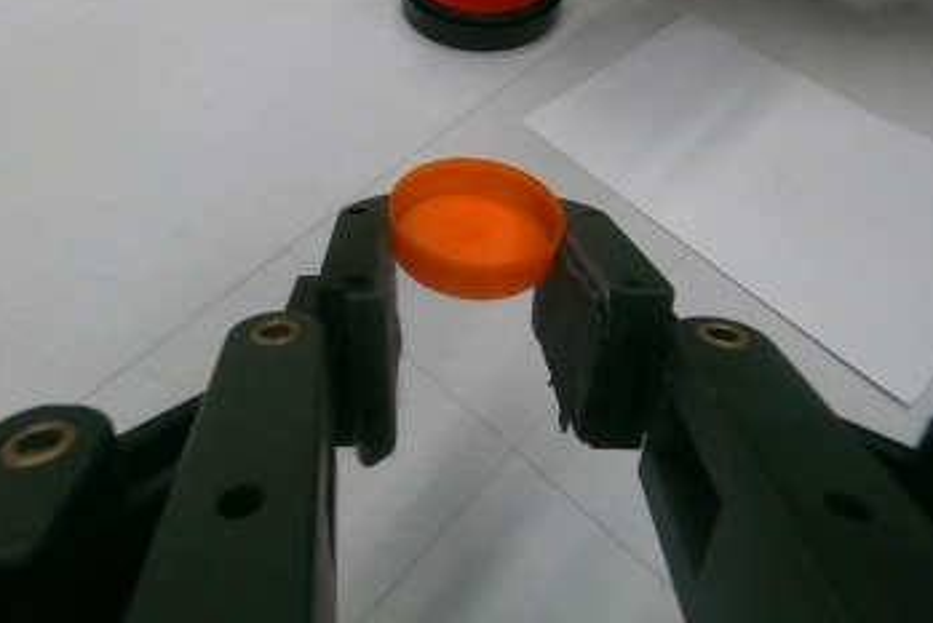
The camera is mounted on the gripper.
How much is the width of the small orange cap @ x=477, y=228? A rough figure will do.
about 3 cm
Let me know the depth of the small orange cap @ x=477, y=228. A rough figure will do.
about 10 cm
